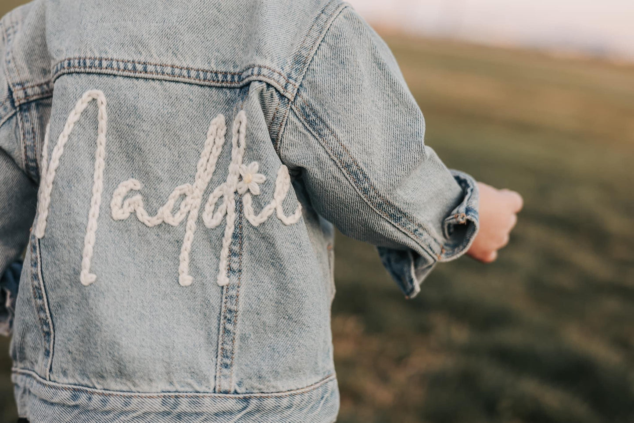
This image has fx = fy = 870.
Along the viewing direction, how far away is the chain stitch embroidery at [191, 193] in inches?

27.2

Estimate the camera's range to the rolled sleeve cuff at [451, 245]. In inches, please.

30.8

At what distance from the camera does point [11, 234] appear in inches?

30.1

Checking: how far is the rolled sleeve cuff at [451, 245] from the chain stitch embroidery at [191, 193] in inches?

9.6

